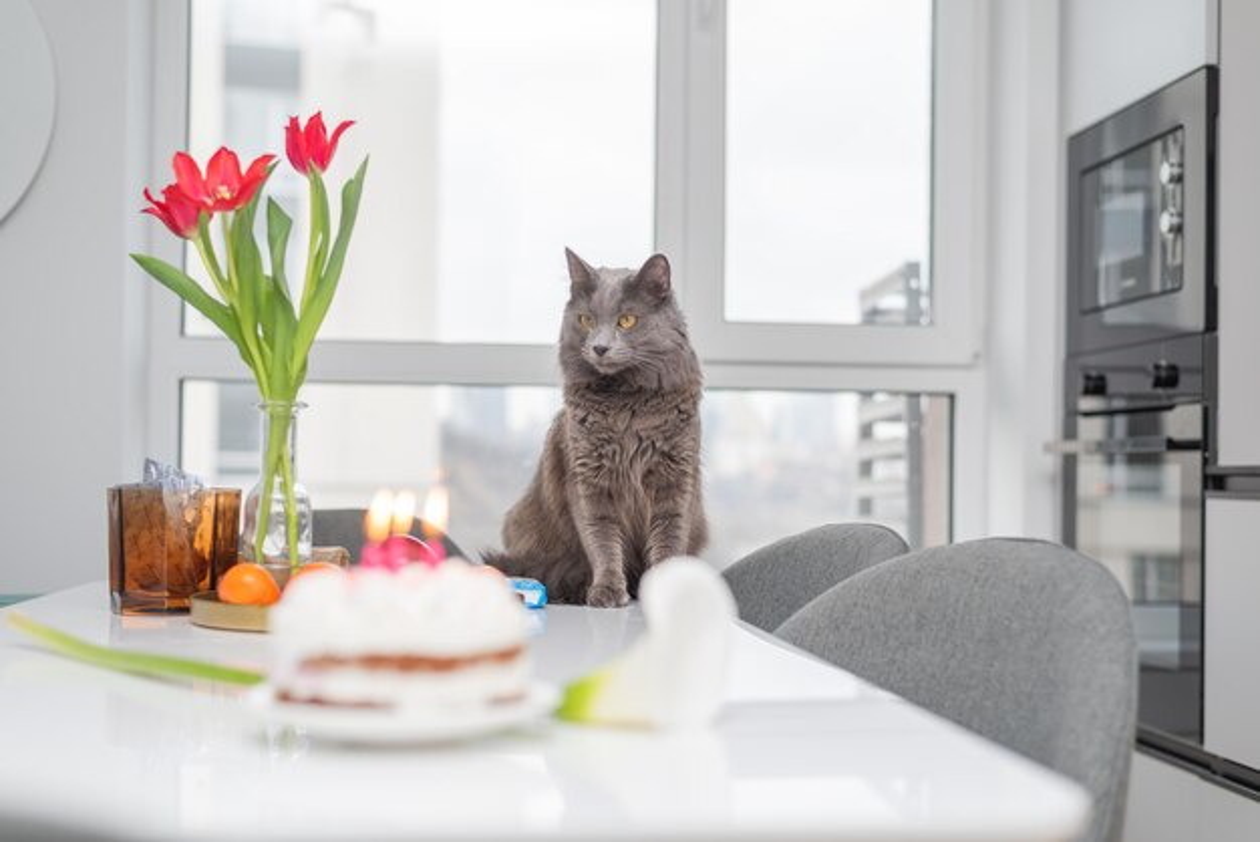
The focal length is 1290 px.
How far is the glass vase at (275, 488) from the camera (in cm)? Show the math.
Endpoints: (276, 403), (276, 569)
Real span: about 17.1 cm
Apparent span = 569 - 403 = 166 px
Distance = focal length * real span / apparent span = 1290 * 17.1 / 166 = 132.9 cm
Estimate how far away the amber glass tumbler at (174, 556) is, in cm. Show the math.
Endpoints: (108, 548), (238, 548)
Real span: about 13.7 cm
Apparent span = 238 - 108 = 130 px
Distance = focal length * real span / apparent span = 1290 * 13.7 / 130 = 135.9 cm
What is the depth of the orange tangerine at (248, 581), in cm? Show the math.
Endpoints: (216, 590), (280, 590)
Real span: about 6.0 cm
Apparent span = 280 - 216 = 64 px
Distance = focal length * real span / apparent span = 1290 * 6.0 / 64 = 120.9 cm
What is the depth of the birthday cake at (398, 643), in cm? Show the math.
Endpoints: (270, 643), (530, 631)
Real span: about 12.4 cm
Apparent span = sqrt((530 - 270)^2 + (643 - 631)^2) = 260 px
Distance = focal length * real span / apparent span = 1290 * 12.4 / 260 = 61.5 cm
